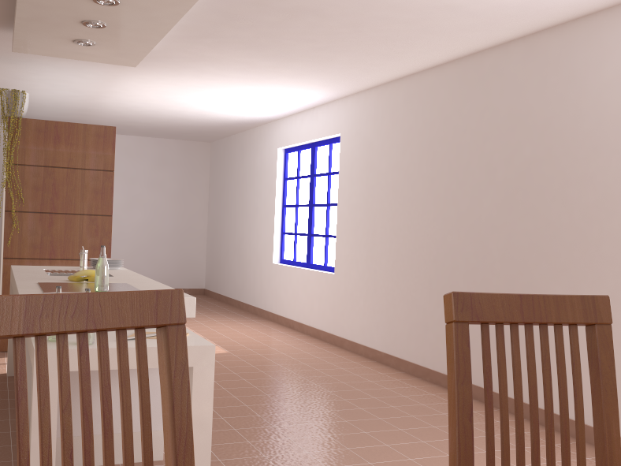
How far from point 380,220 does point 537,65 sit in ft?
7.11

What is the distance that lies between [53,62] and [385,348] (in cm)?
380

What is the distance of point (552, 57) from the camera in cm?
447

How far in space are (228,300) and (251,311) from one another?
3.27 feet

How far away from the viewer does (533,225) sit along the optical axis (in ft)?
15.0

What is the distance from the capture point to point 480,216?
5062 millimetres

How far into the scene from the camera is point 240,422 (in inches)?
162

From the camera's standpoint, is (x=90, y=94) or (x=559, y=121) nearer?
(x=559, y=121)

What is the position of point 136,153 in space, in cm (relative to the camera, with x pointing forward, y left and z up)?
(1092, 274, 125)

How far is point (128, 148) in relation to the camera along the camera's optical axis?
10.9 metres

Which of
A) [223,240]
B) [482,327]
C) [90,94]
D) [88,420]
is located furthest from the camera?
[223,240]

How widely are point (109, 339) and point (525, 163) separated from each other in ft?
9.74

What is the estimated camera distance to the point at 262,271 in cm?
901

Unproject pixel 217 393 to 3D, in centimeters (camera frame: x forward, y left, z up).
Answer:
(481, 64, -111)

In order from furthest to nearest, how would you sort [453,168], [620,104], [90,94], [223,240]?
[223,240], [90,94], [453,168], [620,104]

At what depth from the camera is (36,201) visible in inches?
233

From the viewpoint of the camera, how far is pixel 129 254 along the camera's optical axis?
10909 mm

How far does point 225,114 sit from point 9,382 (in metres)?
4.54

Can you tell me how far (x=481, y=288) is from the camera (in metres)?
5.02

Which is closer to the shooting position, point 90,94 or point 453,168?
point 453,168

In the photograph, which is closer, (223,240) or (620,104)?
(620,104)

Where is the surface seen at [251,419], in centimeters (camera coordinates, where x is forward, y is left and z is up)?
(420, 35, -112)

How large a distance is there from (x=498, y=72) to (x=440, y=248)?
1.39 meters
